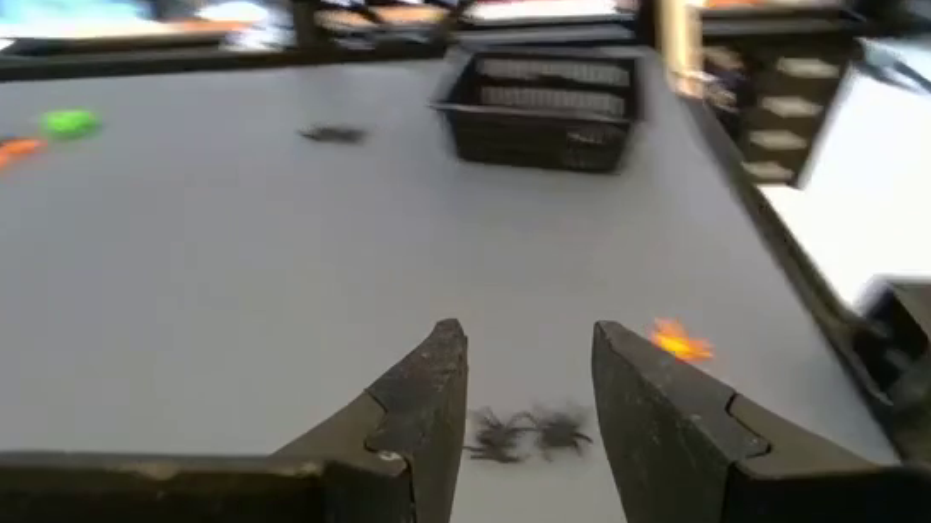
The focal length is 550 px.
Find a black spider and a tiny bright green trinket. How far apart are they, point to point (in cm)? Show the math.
Black spider: at (497, 435), depth ≈ 26.1 cm
Tiny bright green trinket: at (69, 123), depth ≈ 50.2 cm
Difference across the image ≈ 43.0 cm
Depth difference = 50.2 − 26.1 = 24.1 cm
Total distance = √(difference across the image² + depth difference²) = √(43.0² + 24.1²) = 49.3 cm
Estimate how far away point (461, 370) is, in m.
0.089
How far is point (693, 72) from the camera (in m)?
0.506
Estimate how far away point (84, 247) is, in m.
0.379
